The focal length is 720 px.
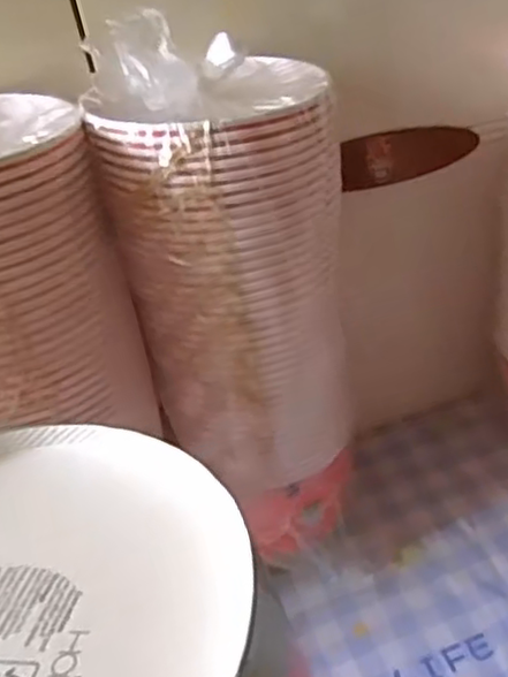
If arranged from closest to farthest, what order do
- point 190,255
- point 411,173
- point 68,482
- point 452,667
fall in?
point 68,482 → point 190,255 → point 452,667 → point 411,173

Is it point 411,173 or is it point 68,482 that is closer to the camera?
point 68,482

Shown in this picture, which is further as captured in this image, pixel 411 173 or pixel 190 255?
pixel 411 173

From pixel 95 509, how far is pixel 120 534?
0.012m

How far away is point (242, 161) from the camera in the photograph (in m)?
0.448

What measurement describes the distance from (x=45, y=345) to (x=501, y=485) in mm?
484

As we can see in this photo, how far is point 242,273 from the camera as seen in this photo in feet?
1.606

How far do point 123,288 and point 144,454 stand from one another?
1.076 ft

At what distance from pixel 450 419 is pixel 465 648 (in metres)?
0.265

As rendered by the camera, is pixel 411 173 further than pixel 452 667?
Yes

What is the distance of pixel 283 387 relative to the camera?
0.552m

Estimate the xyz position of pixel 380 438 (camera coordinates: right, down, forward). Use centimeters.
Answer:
(14.4, 11.2, 79.1)

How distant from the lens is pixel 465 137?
66.5 cm

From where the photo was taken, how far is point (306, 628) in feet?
2.089

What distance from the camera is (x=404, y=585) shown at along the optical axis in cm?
65.5

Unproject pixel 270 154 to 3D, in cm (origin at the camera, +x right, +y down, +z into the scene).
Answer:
(1.2, -11.5, 45.1)

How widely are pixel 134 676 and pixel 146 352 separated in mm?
398

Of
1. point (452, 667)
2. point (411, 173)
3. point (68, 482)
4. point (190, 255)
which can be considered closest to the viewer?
point (68, 482)

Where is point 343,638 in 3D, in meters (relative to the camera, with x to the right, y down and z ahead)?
(0.081, 0.263, 0.624)

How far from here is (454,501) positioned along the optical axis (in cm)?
72.7

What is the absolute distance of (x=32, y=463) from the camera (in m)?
0.209

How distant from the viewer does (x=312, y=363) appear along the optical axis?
55.8 cm

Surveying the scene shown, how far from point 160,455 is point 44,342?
31.3cm
